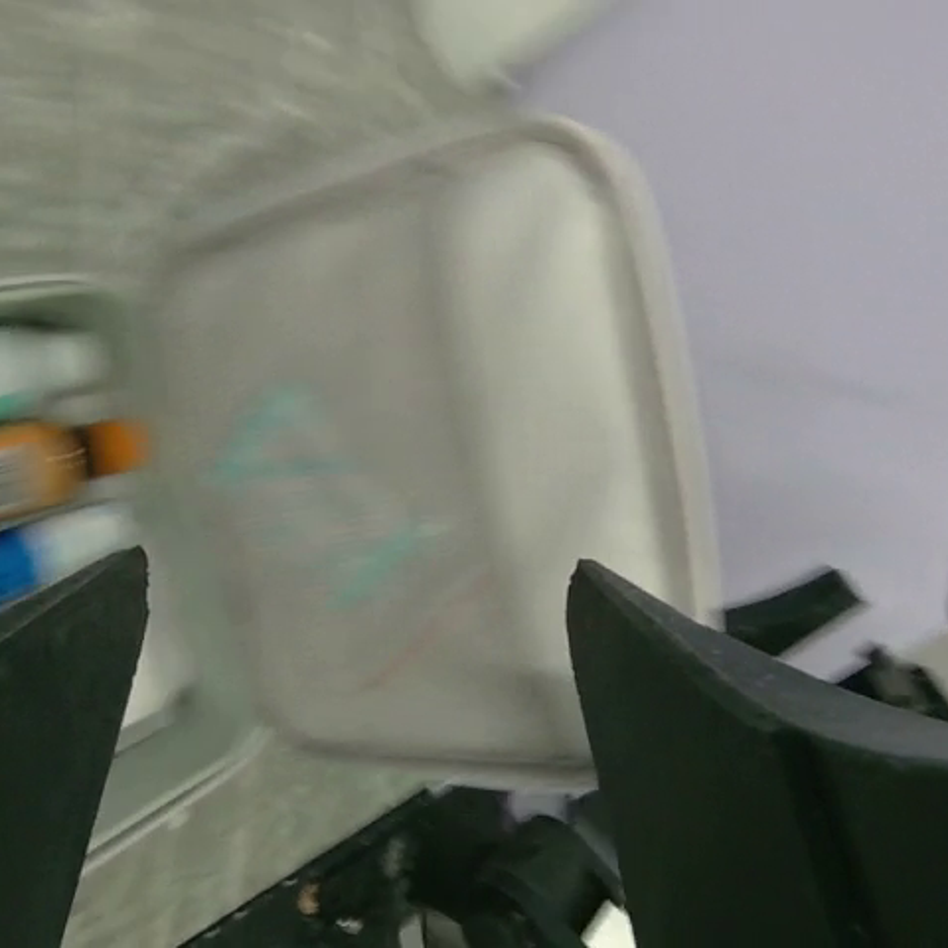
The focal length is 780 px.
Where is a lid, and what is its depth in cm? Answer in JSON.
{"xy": [421, 394], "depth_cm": 29.9}
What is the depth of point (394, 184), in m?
0.29
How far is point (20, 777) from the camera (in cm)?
9.9
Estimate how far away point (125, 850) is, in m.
0.44
